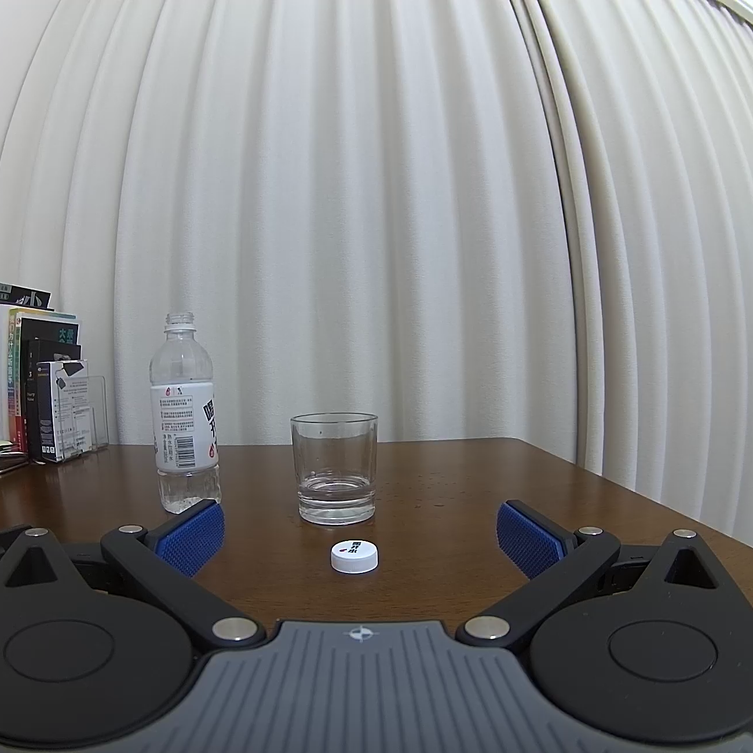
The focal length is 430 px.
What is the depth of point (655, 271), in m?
0.676
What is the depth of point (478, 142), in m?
0.689
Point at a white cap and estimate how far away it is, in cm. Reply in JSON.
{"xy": [350, 555], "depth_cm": 25.2}
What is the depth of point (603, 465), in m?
0.697
